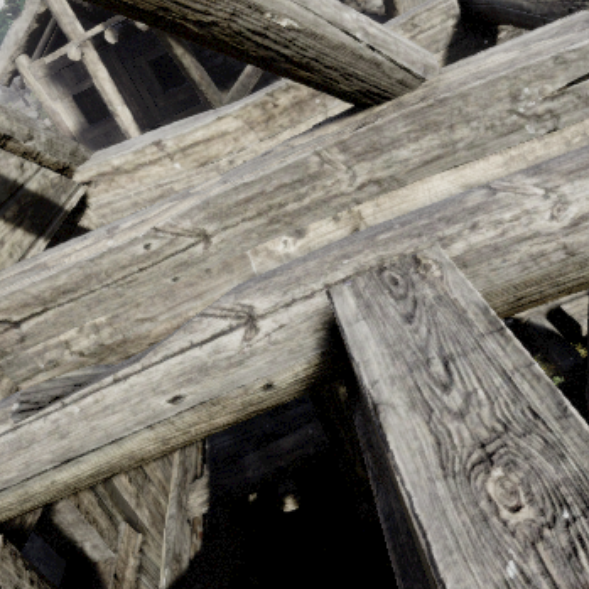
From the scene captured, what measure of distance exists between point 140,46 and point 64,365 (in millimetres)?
13949

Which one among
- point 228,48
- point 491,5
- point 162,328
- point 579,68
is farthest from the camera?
point 491,5

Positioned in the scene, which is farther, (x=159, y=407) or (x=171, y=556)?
(x=171, y=556)

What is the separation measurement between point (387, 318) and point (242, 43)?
5.58ft

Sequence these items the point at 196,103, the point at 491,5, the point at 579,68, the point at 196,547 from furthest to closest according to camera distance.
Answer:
the point at 196,103
the point at 196,547
the point at 491,5
the point at 579,68

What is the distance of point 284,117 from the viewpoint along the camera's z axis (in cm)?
539

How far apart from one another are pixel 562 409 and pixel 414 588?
652 millimetres

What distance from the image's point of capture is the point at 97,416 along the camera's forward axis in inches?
71.6

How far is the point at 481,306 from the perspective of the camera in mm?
1377

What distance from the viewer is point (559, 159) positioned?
1712mm

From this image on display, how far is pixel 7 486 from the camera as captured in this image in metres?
1.89

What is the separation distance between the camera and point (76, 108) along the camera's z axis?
52.2 ft

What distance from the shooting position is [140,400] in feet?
5.90

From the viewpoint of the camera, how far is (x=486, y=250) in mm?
1635

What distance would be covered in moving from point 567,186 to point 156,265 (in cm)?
233

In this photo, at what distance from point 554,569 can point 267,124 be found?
16.7 feet

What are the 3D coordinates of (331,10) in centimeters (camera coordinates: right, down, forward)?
(19, -140, 269)

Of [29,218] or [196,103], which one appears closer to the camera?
[29,218]

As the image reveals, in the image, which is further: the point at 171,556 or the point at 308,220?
the point at 171,556

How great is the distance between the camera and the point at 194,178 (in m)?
5.62

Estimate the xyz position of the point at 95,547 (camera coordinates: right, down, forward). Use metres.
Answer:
(-1.48, 1.91, 4.13)

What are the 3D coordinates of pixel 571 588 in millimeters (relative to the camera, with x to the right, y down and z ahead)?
(440, 466, 819)

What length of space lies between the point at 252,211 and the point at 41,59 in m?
14.9
